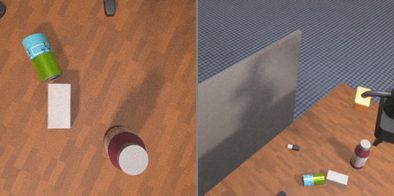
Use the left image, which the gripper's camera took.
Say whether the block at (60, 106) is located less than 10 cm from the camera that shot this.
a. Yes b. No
b.
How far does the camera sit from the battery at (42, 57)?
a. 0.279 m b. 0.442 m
a.
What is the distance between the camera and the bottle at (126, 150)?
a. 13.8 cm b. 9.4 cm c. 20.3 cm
c.
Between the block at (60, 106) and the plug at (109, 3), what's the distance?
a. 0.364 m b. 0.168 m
b.
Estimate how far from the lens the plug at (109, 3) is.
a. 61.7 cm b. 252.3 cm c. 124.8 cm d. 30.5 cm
d.
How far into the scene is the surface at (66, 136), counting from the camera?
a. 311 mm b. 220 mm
a.
